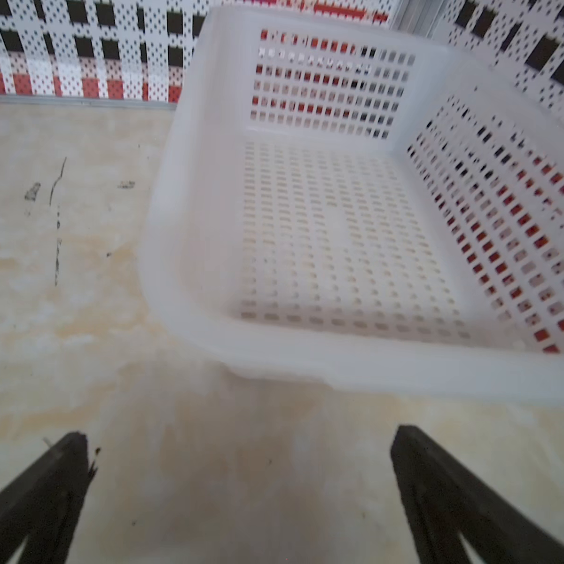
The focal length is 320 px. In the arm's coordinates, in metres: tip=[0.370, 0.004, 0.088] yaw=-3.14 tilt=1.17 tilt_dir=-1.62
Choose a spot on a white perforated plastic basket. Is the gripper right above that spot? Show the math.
White perforated plastic basket: pixel (174, 205)
Spot straight below the gripper: (217, 498)
Gap right in the image ~ -0.028 m
Gap up in the image ~ 0.080 m
Image right, in the arm's axes = (cos(yaw), sin(yaw)) = (cos(-3.14), sin(-3.14)) = (-1.000, -0.002)
Image up, in the arm's axes = (-sin(yaw), cos(yaw)) = (0.002, -1.000)
Move = gap right * image right + gap up * image up = -0.028 * (-1.000, -0.002) + 0.080 * (0.002, -1.000) = (0.028, -0.080) m
Goal = tip + move = (0.370, 0.004) + (0.028, -0.080) = (0.398, -0.076) m
Length of the move = sqrt(0.028**2 + (-0.080)**2) = 0.085 m
Lined up (within 0.02 m)? 0.085 >= 0.02, so no
